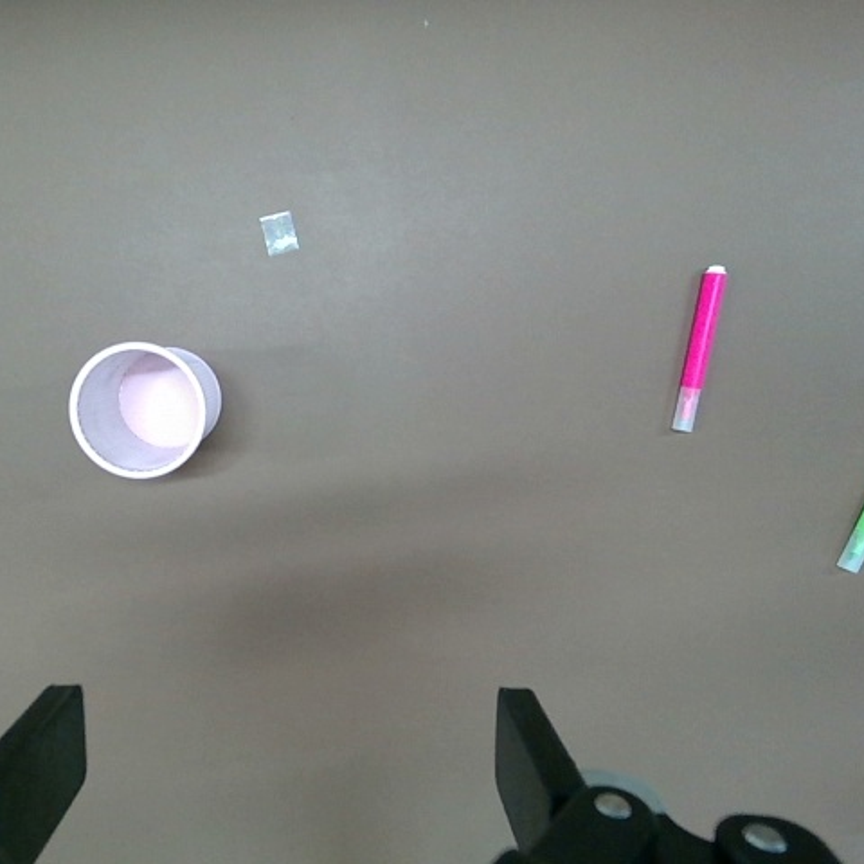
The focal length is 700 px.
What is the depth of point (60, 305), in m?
0.528
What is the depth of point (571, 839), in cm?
9.7
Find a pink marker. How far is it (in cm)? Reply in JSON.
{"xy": [713, 283], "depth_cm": 52.6}
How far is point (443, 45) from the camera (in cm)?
50.1
